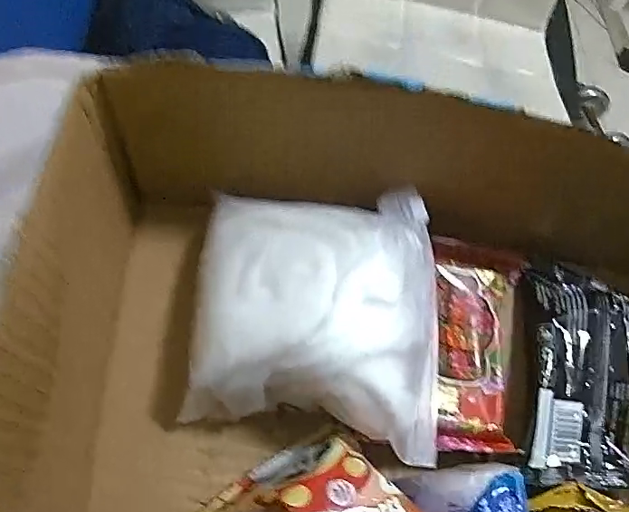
Find a black packet and give the pixel.
Answer:
x=585, y=370
Guess how far the open cardboard box at x=65, y=397 is from the lens.
Answer:
21.1 centimetres from the camera.
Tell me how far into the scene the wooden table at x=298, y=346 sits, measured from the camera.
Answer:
This image doesn't seem to have a wooden table in it.
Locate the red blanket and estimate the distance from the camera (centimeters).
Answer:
This photo doesn't show any red blanket.
At which pixel can you see a white bag, and how far away, in centimeters?
Answer:
x=300, y=305, 21.7 centimetres
Is there a red packet in view? Answer yes or no.
Answer:
yes
